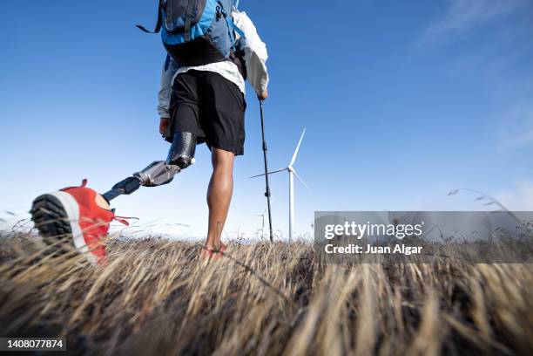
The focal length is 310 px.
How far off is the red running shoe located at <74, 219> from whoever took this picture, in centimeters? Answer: 69 cm
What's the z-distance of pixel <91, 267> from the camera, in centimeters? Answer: 69 cm
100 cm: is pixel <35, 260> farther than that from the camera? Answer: no
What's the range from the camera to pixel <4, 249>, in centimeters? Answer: 69 cm
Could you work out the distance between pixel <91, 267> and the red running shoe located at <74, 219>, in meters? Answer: 0.11 m
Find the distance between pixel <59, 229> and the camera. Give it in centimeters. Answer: 70 cm
